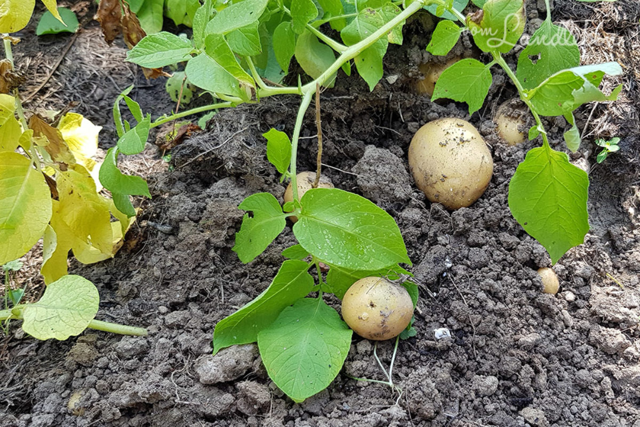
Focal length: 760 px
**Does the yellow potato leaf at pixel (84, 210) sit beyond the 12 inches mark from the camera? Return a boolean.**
true

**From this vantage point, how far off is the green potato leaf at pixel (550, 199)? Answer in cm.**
57.9 centimeters

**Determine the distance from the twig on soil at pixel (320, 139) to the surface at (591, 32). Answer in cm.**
32.0 centimeters

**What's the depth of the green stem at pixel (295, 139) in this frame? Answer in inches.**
23.3 inches

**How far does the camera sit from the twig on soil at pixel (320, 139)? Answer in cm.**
58.9 centimeters

